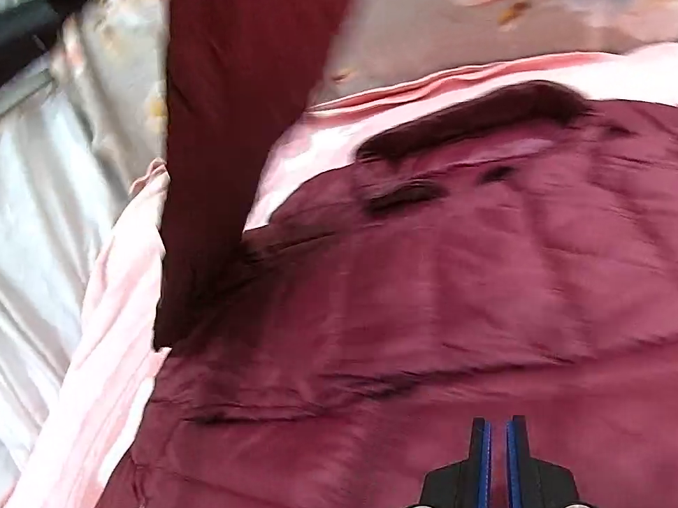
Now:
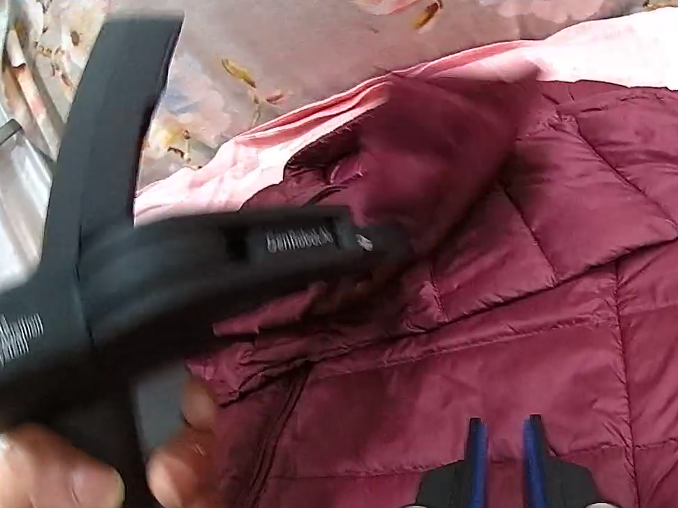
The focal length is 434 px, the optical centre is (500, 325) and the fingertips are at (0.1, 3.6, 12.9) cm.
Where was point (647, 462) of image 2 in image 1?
out of view
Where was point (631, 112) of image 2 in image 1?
out of view
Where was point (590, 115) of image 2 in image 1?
out of view
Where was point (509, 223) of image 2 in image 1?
[649, 258]
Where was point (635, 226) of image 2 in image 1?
out of view
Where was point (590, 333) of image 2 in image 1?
out of view
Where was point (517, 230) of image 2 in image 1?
[659, 267]
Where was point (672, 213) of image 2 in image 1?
out of view
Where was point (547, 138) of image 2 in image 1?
[672, 168]
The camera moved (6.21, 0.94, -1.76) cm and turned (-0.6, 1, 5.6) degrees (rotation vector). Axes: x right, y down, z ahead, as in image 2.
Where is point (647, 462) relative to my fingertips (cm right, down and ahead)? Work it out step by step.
Match in image 1: out of view, so can't triangulate
Estimated depth ≈ 12.6 cm
Right of the camera ≈ 4.6 cm
Down from the camera ≈ 4.3 cm
From the fingertips = (right, down, depth) − fingertips = (4.6, 4.3, 12.6) − (0.1, 3.6, 12.9) = (4.5, 0.7, -0.3) cm
Between the fingers? maybe
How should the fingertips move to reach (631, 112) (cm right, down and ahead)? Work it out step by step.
Match in image 1: out of view, so can't triangulate
Estimated depth ≈ 24.0 cm
Right of the camera ≈ 8.2 cm
Down from the camera ≈ -13.4 cm
From the fingertips = (right, down, depth) − fingertips = (8.2, -13.4, 24.0) − (0.1, 3.6, 12.9) = (8.1, -17.0, 11.1) cm
Between the fingers? no
